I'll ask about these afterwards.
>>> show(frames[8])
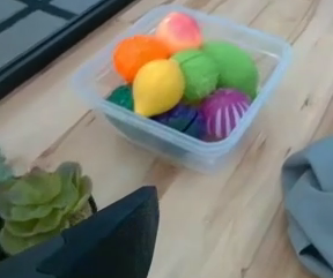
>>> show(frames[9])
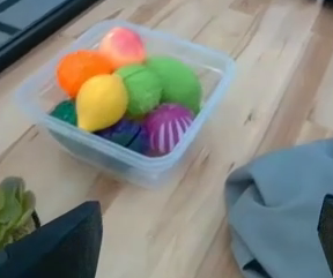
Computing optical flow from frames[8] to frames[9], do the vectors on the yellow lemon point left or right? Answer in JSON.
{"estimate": "left"}
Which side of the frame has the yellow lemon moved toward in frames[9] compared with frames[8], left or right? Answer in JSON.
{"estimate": "left"}
